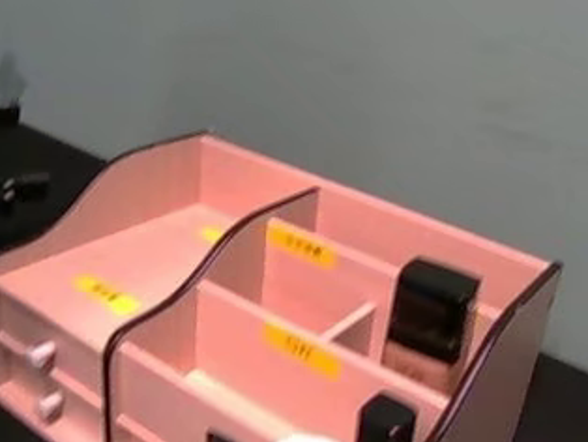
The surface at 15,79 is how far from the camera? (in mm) approximately 923 mm
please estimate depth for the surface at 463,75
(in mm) approximately 562 mm
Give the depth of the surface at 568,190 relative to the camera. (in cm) approximately 53.5 cm
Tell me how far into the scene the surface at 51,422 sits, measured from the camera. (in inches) approximately 17.4 in
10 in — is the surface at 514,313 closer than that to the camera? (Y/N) N
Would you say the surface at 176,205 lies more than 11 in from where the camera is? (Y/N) Y
